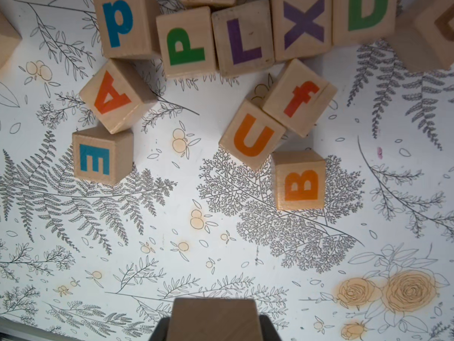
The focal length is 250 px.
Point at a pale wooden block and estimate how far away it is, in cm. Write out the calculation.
Location: (185, 27)
Endpoints: (160, 47), (213, 39)
Size in pixels = √((213 - 160)² + (47 - 39)²) = 54 px
Real size ≈ 2.9 cm
Distance from the camera = focal length · real size / size in pixels = 250 · 2.9 / 54 = 13.4 cm
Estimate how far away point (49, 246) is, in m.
0.228
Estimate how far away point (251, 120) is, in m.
0.146
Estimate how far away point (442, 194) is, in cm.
17.7
